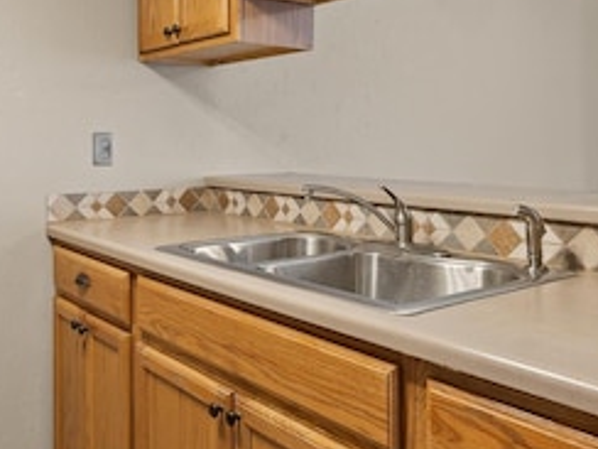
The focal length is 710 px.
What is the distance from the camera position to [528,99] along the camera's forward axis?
11.1 feet

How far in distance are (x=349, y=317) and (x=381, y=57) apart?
202 centimetres

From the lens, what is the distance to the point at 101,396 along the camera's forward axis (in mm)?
1957

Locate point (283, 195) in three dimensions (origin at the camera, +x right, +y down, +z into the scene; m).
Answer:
(-0.06, -0.10, 2.30)

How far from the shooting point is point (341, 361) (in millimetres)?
1173

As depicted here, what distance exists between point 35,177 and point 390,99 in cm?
151

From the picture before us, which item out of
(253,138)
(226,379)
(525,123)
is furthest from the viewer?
(525,123)

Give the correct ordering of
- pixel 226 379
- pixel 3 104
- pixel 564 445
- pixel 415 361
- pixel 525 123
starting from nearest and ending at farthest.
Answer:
pixel 564 445 → pixel 415 361 → pixel 226 379 → pixel 3 104 → pixel 525 123

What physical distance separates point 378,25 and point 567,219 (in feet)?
5.48

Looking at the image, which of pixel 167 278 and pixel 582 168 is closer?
pixel 167 278

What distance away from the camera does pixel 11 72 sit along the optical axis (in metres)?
2.12

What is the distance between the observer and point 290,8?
6.96ft

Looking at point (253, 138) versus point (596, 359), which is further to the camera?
point (253, 138)

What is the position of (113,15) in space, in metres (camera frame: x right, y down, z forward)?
(-0.63, -0.70, 2.31)

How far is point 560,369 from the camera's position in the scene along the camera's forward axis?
886 millimetres

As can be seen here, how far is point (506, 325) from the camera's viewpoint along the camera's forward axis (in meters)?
1.08

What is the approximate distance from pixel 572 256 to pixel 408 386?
1.97 feet

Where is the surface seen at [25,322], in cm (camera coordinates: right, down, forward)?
(-87, 31, 223)

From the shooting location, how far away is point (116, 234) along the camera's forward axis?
6.57 ft

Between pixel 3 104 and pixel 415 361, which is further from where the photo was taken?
pixel 3 104

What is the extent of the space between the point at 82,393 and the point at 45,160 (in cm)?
73

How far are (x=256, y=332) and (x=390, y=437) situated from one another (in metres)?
0.35

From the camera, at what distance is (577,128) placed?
355 cm
